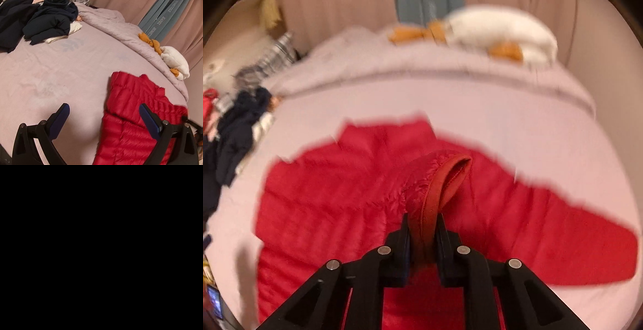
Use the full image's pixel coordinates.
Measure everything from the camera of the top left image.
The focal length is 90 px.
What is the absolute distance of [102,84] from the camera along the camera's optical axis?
0.307 m

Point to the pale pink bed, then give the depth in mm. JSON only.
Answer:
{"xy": [48, 72], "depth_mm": 246}

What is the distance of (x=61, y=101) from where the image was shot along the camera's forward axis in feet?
0.708

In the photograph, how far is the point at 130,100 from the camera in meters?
0.238

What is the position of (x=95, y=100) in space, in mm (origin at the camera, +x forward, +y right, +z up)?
(261, -18, -55)

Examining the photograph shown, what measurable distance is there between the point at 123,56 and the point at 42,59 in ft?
1.417

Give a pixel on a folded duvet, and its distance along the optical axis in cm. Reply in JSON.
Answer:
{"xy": [119, 27], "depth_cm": 68.2}

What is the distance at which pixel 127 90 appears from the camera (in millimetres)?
260

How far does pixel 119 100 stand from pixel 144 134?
146mm

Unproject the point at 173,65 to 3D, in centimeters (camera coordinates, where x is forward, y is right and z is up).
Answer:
(64.2, 72.0, 16.9)

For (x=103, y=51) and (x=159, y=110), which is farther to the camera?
(x=103, y=51)

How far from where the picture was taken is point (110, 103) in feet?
0.749

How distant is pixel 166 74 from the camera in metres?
0.627

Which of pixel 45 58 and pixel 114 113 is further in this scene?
pixel 45 58

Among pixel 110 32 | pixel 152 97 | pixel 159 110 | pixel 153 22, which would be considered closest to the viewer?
pixel 159 110

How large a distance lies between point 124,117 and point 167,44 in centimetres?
143.0

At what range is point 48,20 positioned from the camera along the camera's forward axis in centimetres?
26.5

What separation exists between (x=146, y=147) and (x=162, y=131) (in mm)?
218

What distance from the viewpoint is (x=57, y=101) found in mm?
211
